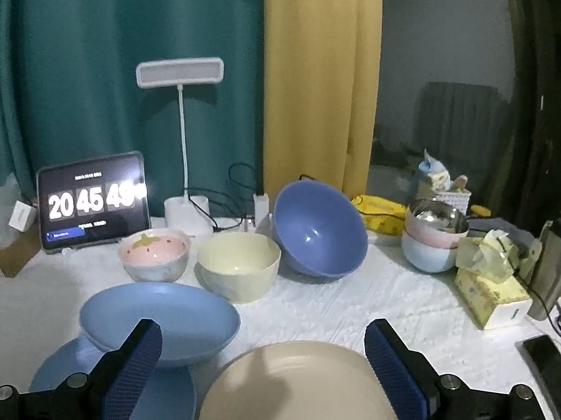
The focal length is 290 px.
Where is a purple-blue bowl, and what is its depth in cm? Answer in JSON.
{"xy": [319, 229], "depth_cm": 50.1}
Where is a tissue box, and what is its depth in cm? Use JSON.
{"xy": [502, 303], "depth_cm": 28.5}
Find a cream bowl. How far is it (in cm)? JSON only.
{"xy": [254, 261], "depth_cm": 45.7}
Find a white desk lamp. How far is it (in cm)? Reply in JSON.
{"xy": [184, 217], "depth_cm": 55.9}
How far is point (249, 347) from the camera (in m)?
0.332
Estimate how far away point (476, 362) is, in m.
0.267
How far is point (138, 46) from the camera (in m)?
0.457
